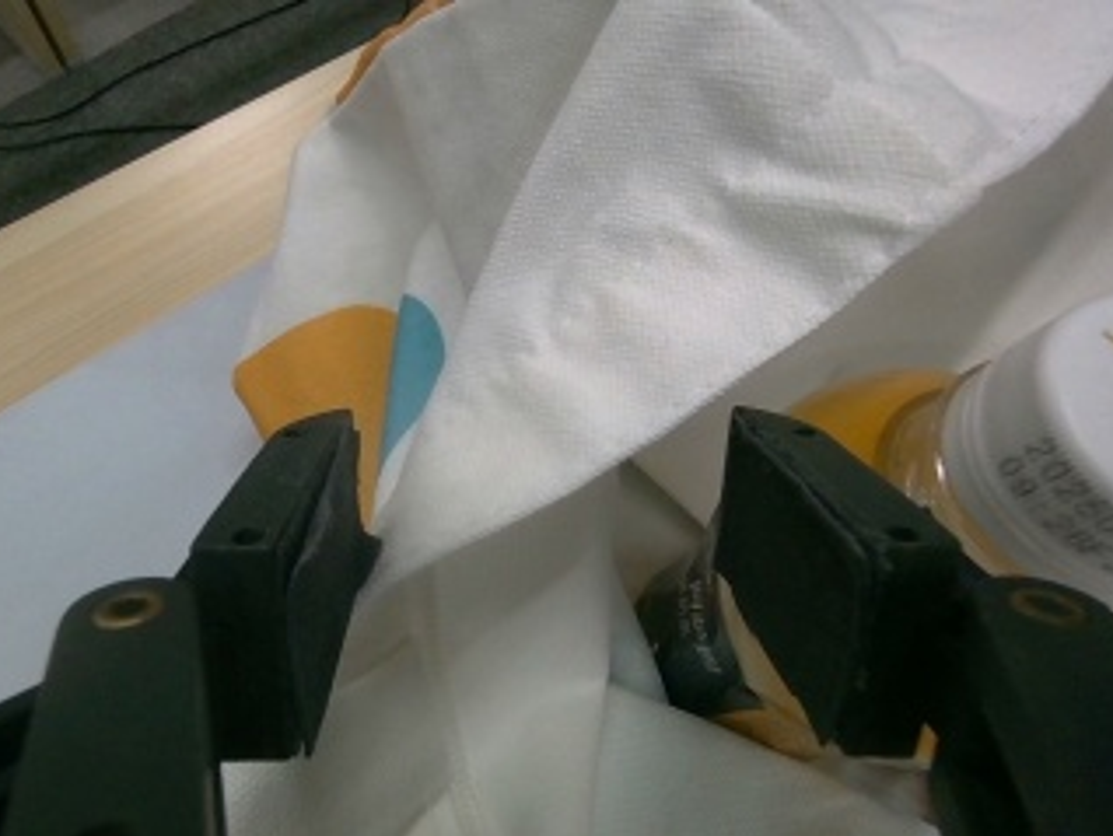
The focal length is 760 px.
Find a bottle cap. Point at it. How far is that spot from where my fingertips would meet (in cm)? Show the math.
Where the fingertips would meet: pixel (534, 470), depth ≈ 11.4 cm
Bottle cap: pixel (1079, 421), depth ≈ 7.4 cm
Ahead = object depth − fingertip depth = 7.4 − 11.4 = -4.0 cm
Right of the fingertips ≈ 5.0 cm
Down from the fingertips ≈ -0.7 cm
Straight-line distance = √(ahead² + right² + down²) = √((-4.0)² + 5.0² + (-0.7)²) = 6.4 cm
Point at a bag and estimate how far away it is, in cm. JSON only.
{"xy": [656, 211], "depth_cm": 9.4}
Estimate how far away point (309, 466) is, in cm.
8.9
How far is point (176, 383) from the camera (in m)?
0.262
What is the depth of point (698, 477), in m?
0.229
